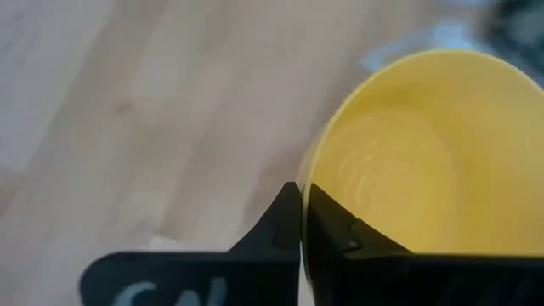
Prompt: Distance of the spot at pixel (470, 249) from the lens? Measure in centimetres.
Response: 15.5 cm

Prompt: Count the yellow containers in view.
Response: There is one yellow container in view.

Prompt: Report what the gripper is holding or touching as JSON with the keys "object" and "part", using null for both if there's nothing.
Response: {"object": "yellow bowl or cup", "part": "rim"}

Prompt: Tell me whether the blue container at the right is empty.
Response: The container at the right is yellow, not blue, and the part of its inside that's visible looks empty.

